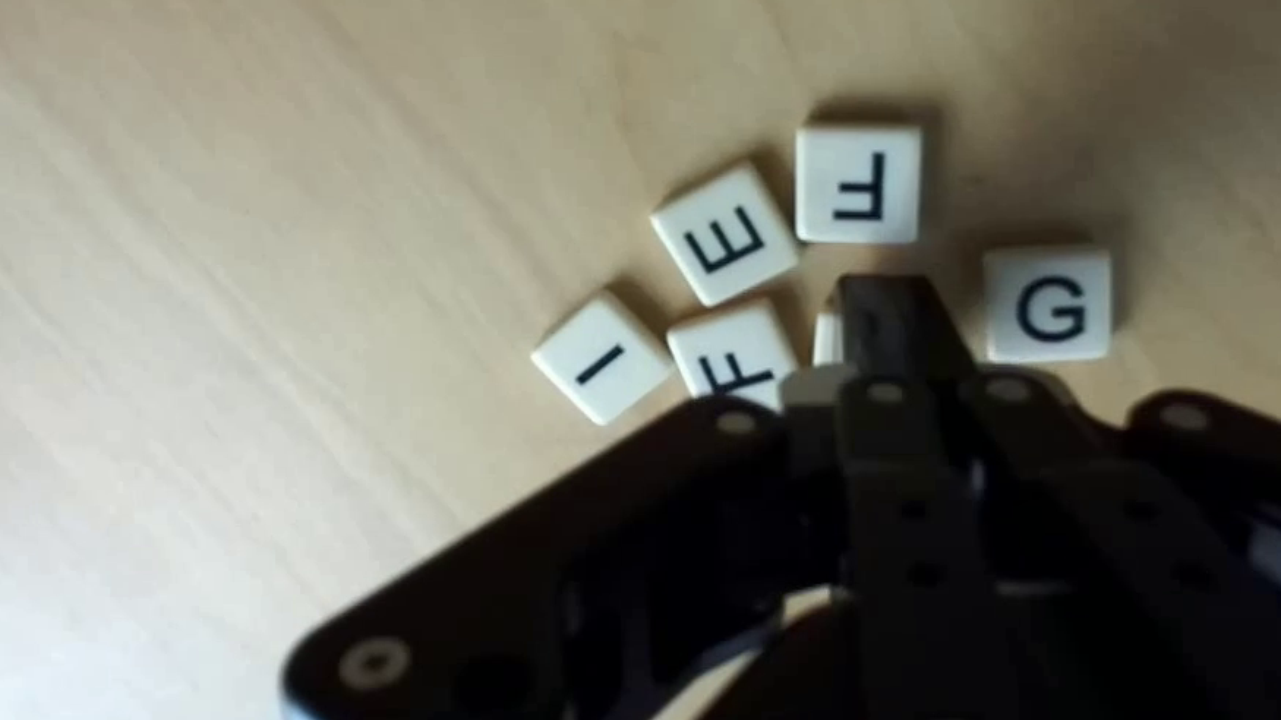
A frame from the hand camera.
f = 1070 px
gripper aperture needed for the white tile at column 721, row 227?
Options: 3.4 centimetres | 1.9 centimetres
1.9 centimetres
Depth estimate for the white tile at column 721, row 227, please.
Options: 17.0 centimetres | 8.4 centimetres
17.0 centimetres
